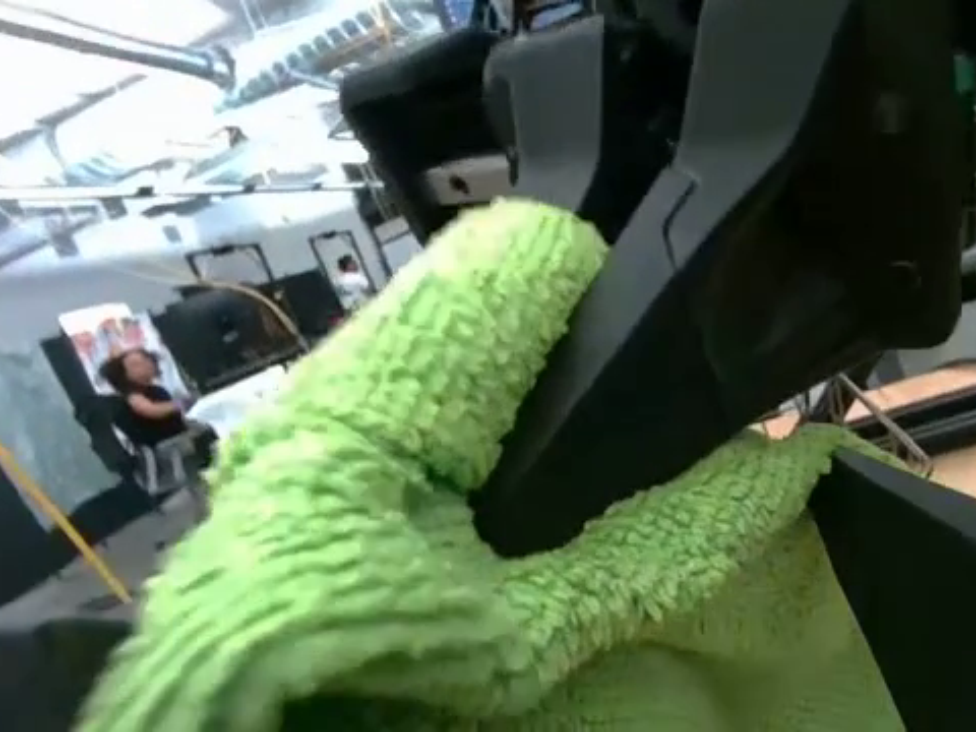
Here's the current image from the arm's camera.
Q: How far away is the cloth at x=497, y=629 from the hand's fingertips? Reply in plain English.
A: 0.047 m in a straight line.
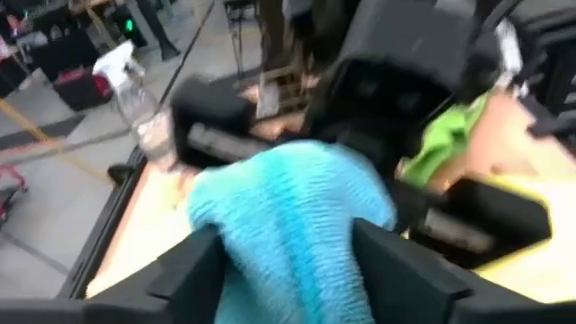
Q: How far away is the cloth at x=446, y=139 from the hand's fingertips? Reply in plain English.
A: 0.424 m in a straight line.
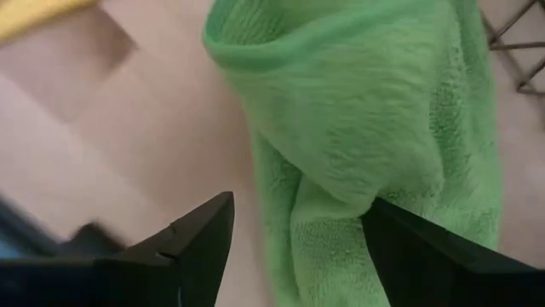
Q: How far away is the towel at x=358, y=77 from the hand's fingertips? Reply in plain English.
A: 0.051 m in a straight line.
